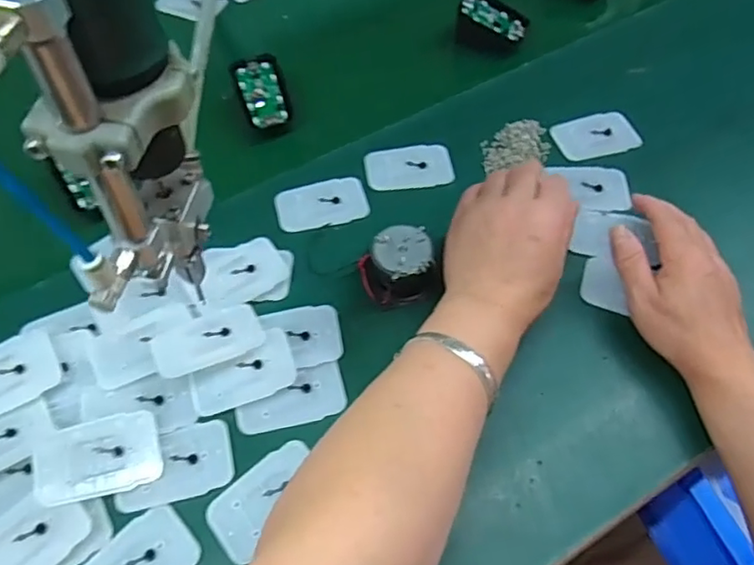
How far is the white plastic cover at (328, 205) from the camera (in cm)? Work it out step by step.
Opposite edges: (276, 215), (366, 195)
Actual size ≈ 7.4 cm
Size in pixels = √((366 − 276)² + (215 − 195)²) = 92 px
Focal length ≈ 600 px
Distance = focal length × actual size ÷ size in pixels = 600 × 7.4 ÷ 92 = 48.3 cm
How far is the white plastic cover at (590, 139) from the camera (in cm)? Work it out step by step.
Opposite edges: (556, 145), (633, 127)
Actual size ≈ 6.9 cm
Size in pixels = √((633 − 556)² + (145 − 127)²) = 79 px
Distance = focal length × actual size ÷ size in pixels = 600 × 6.9 ÷ 79 = 52.4 cm
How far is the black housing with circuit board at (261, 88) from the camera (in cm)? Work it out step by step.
Opposite edges: (251, 58), (275, 129)
Actual size ≈ 6.7 cm
Size in pixels = √((275 − 251)² + (129 − 58)²) = 75 px
Distance = focal length × actual size ÷ size in pixels = 600 × 6.7 ÷ 75 = 53.6 cm
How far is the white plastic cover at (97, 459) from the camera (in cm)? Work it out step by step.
Opposite edges: (33, 472), (160, 444)
Actual size ≈ 7.9 cm
Size in pixels = √((160 − 33)² + (472 − 444)²) = 130 px
Distance = focal length × actual size ÷ size in pixels = 600 × 7.9 ÷ 130 = 36.5 cm
